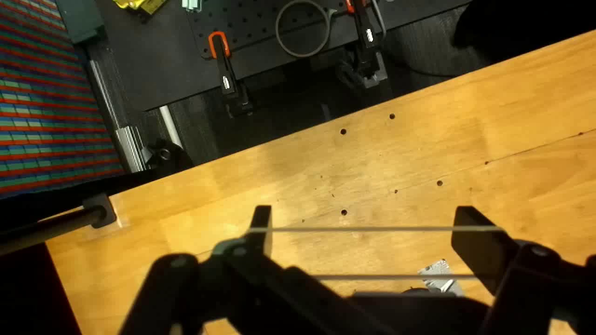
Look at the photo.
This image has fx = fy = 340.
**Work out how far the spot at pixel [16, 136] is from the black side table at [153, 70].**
577 millimeters

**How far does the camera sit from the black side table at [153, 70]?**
561 millimeters

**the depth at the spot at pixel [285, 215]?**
572 millimeters

